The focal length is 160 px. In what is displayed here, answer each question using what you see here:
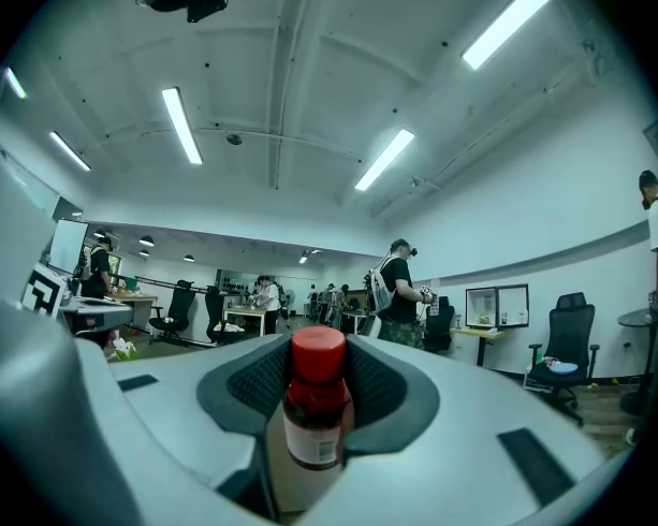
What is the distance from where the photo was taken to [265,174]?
299.8 cm

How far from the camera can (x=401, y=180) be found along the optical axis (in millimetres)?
2773

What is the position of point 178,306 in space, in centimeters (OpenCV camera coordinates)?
(-250.5, 75.7, 207.0)

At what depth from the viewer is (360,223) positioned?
3733mm

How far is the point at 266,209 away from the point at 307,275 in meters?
3.15

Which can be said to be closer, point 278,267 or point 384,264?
point 384,264

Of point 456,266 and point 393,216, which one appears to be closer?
point 456,266

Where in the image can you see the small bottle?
(316, 415)

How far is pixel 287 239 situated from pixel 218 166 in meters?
2.18

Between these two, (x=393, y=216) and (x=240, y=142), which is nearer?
(x=240, y=142)

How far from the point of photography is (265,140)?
2.16 m

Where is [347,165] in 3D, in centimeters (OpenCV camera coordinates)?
(34.7, -178.3, 269.2)

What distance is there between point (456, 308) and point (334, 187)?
3.28 m

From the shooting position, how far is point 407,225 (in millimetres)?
3271

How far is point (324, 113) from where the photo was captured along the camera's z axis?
1.72m

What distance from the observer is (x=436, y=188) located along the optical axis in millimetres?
2406

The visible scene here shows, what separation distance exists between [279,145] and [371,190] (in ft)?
6.63

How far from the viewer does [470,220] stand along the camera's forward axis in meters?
1.98
